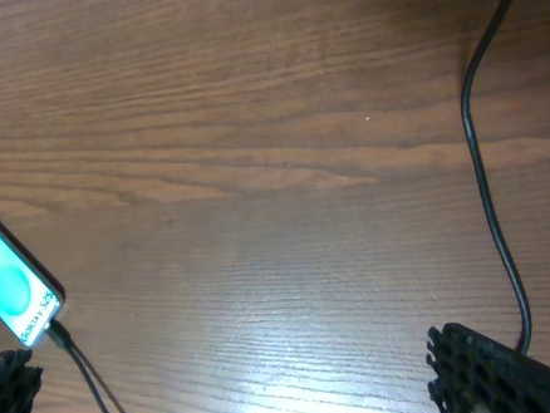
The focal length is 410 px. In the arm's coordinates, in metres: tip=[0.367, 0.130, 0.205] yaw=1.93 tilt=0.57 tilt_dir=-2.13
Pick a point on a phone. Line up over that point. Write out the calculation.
Phone: at (14, 286)
Where the gripper would land: (322, 276)
Error right in the picture ≈ -0.285 m
Error up in the picture ≈ -0.023 m
Picture right, in the arm's axes = (cos(yaw), sin(yaw)) = (cos(1.93), sin(1.93)) = (-0.352, 0.936)
Picture up, in the arm's axes = (-sin(yaw), cos(yaw)) = (-0.936, -0.352)
Move = error right * picture right + error up * picture up = -0.285 * (-0.352, 0.936) + (-0.023) * (-0.936, -0.352) = (0.122, -0.259) m
New position = tip + move = (0.367, 0.130) + (0.122, -0.259) = (0.489, -0.129) m
Length of the move = sqrt(0.122^2 + (-0.259)^2) = 0.286 m
Lined up before moving (within 0.02 m)? 0.286 >= 0.02, so no
